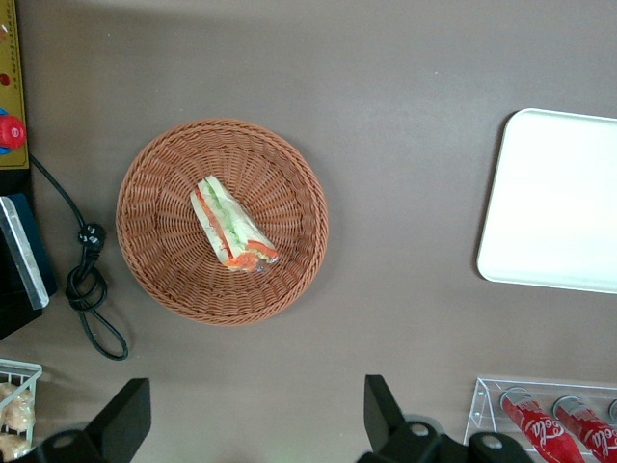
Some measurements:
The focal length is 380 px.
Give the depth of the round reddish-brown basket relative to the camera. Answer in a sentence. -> I'd estimate 0.555 metres.
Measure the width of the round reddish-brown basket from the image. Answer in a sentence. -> That'd be about 0.295 metres.
